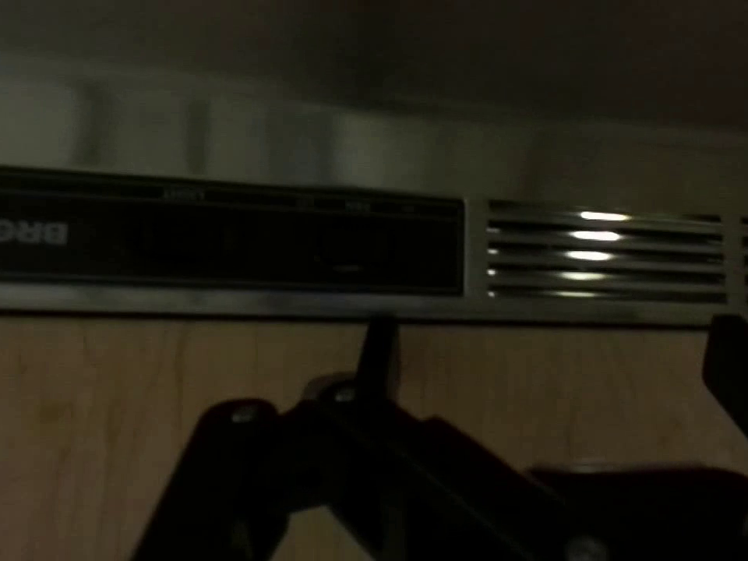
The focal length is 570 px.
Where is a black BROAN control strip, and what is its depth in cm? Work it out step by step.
Position in the image: (41, 224)
Edge pixels: (202, 285), (205, 182)
Apparent span = sqrt((205 - 202)^2 + (285 - 182)^2) = 103 px
Actual span: about 2.8 cm
Depth = focal length * actual span / apparent span = 570 * 2.8 / 103 = 15.5 cm
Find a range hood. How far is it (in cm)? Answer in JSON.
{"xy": [679, 197], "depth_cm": 18.7}
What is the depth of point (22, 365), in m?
0.145
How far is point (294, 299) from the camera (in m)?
0.159
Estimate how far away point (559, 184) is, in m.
0.178
